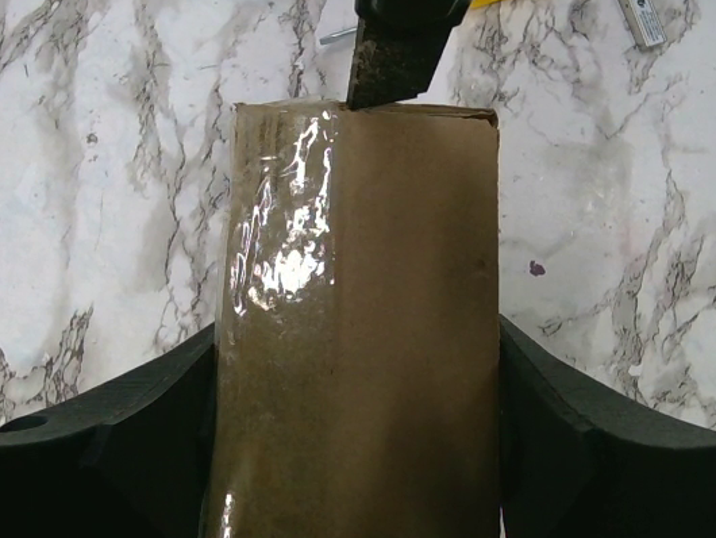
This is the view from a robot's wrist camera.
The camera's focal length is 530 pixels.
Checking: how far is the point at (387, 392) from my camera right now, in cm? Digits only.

10.9

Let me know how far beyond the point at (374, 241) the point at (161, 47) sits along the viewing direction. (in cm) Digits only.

22.1

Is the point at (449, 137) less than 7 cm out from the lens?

No.

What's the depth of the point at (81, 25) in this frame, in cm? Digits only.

34.0

